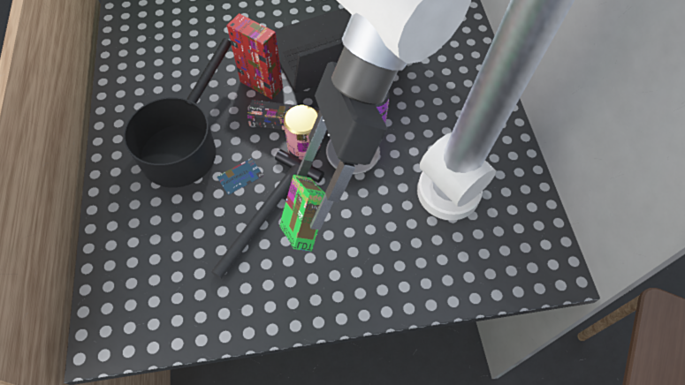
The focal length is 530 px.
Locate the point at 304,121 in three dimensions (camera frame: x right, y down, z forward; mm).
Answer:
(-77, -145, 1082)

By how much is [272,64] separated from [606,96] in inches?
26.35

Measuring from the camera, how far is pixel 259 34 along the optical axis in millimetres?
1100

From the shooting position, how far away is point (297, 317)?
1.000 meters

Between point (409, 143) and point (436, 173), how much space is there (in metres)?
0.185

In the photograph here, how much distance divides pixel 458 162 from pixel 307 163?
35.4cm

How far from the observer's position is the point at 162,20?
1.366m

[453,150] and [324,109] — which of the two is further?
[453,150]

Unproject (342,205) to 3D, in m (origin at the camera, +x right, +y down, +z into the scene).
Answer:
(0.000, 0.027, 1.114)

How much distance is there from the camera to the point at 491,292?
1.026 meters

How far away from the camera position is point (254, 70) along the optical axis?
118.8 centimetres

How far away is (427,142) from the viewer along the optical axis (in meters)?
1.192

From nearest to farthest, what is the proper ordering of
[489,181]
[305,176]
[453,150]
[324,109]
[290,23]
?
[324,109]
[305,176]
[453,150]
[489,181]
[290,23]

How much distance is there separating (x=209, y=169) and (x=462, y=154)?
542 millimetres

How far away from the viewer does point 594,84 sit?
0.945 metres

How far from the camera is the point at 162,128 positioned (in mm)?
1195

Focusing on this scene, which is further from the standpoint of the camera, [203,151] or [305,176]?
[203,151]

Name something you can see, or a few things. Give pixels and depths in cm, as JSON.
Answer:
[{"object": "card", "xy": [239, 176], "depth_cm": 114.5}, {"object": "pot", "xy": [175, 134], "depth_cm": 119.1}, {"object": "box", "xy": [301, 212], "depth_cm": 68.1}, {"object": "can", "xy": [300, 129], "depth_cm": 107.2}]
